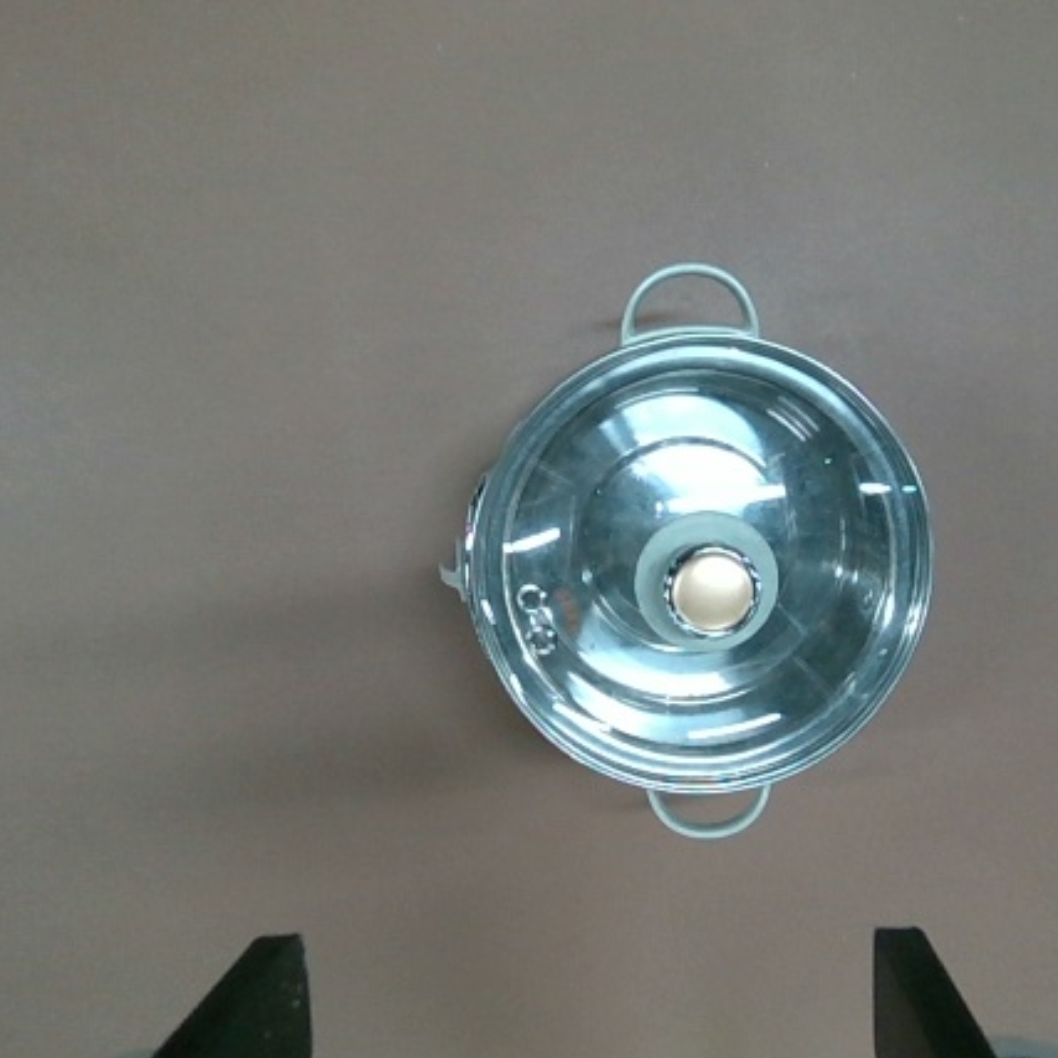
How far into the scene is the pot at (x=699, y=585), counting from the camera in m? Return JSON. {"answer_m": 0.443}
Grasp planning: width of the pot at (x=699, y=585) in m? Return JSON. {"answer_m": 0.238}
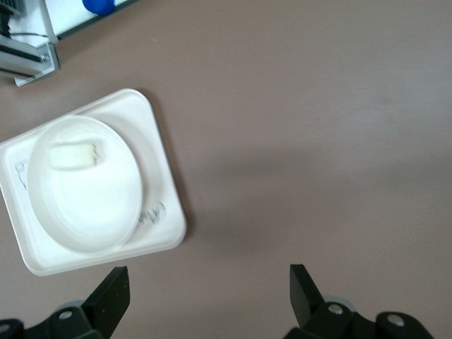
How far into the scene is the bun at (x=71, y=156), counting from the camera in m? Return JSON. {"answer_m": 0.378}
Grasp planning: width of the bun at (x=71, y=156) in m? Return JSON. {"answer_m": 0.036}
